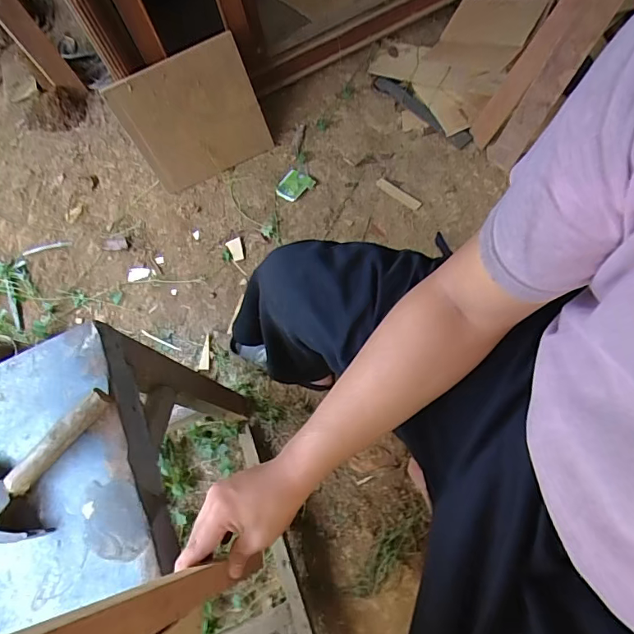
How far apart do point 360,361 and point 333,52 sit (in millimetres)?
1145

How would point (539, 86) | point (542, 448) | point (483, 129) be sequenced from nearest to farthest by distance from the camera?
1. point (542, 448)
2. point (539, 86)
3. point (483, 129)

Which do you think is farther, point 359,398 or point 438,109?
point 438,109

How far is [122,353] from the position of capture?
1.989 ft

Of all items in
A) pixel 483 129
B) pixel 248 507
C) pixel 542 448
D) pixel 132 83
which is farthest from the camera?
pixel 483 129

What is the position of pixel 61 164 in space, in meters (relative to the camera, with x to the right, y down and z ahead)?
(-0.710, -0.423, 1.277)

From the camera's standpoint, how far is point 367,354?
1.567 feet

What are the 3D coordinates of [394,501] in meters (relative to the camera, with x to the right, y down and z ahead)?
(0.169, 0.401, 1.000)

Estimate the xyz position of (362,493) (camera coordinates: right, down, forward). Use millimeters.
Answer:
(100, 386, 1007)

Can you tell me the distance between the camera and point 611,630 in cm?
35.5

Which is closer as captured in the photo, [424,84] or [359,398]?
[359,398]

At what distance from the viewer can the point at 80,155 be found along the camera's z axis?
1280 millimetres

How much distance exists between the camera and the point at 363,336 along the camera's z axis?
1.805 feet

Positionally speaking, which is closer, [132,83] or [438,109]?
[132,83]

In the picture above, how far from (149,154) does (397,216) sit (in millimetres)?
641

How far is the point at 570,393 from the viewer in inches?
14.70

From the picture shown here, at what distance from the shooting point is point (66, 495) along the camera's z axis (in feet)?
1.68

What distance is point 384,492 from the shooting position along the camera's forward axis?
1.00 meters

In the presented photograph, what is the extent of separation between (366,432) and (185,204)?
0.95 meters

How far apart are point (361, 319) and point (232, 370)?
63.4cm

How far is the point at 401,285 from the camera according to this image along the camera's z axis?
54.1 cm

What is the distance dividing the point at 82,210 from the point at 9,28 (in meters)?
0.44

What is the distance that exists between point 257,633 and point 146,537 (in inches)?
20.55
